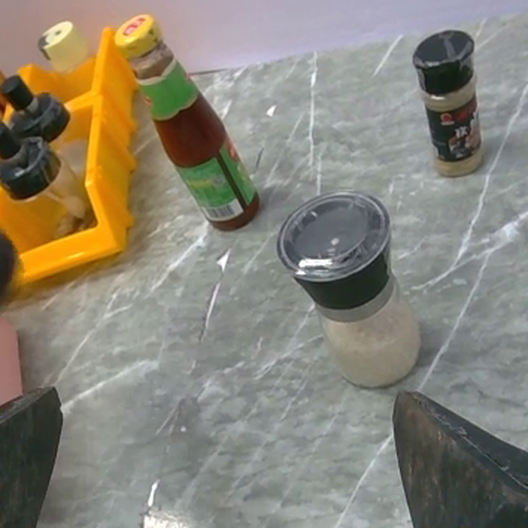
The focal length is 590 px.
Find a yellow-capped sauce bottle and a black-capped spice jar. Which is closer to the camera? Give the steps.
Yellow-capped sauce bottle: pixel (197, 145), depth ≈ 46.5 cm
Black-capped spice jar: pixel (443, 60), depth ≈ 39.7 cm
Compare the depths: 39.7 < 46.5
Answer: black-capped spice jar
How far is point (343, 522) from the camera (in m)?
0.36
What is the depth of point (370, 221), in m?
0.31
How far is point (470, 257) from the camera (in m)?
0.43
